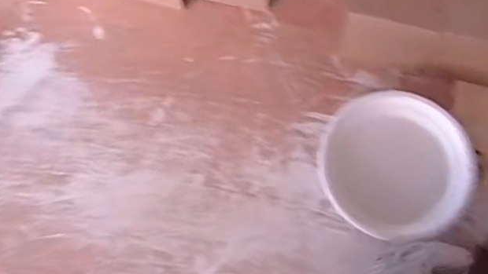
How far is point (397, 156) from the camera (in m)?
0.519
